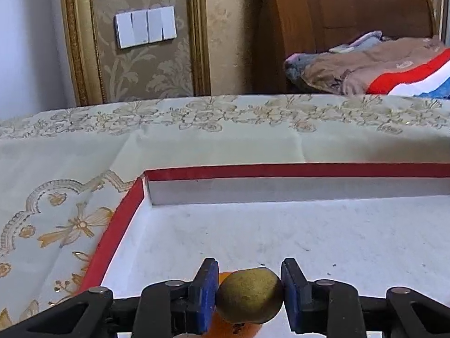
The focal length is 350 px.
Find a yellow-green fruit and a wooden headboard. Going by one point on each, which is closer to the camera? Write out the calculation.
Yellow-green fruit: pixel (251, 296), depth ≈ 13.2 cm
Wooden headboard: pixel (320, 2), depth ≈ 121.6 cm
Compare the depths: 13.2 < 121.6
Answer: yellow-green fruit
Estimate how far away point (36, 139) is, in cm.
45.0
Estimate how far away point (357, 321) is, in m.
0.079
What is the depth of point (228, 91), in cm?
117.3
